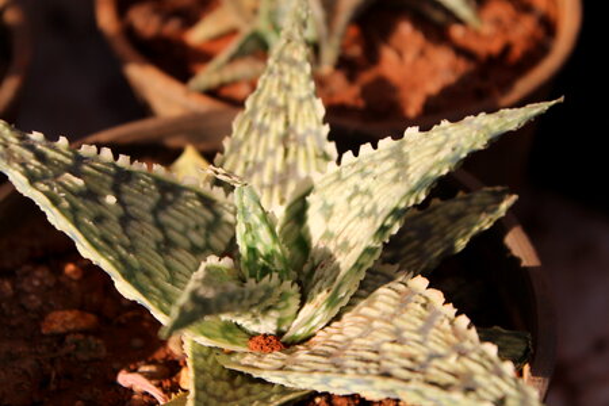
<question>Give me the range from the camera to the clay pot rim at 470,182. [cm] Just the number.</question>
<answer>34.0</answer>
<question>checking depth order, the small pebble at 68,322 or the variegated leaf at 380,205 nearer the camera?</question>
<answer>variegated leaf</answer>
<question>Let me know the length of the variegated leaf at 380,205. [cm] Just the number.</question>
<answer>6.9</answer>
